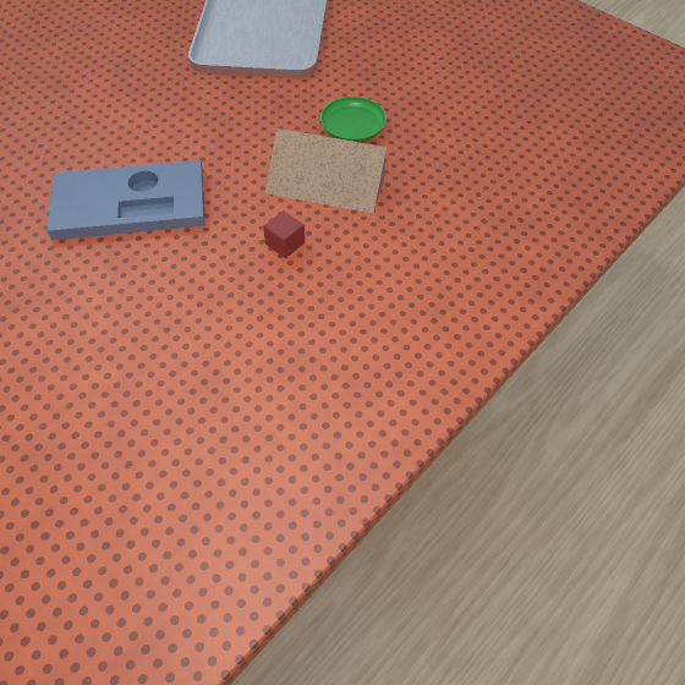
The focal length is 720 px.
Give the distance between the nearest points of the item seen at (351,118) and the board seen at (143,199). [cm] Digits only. 17.1
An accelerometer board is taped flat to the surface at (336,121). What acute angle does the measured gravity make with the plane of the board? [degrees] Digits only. 90
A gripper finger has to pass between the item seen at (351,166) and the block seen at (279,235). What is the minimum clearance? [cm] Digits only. 5.3
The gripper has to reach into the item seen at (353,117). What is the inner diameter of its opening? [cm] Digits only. 8.5
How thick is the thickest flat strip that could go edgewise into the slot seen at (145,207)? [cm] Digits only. 2.8
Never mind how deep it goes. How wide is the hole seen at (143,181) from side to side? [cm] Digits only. 3.7
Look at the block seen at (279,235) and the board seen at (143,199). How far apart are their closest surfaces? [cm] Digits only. 8.1
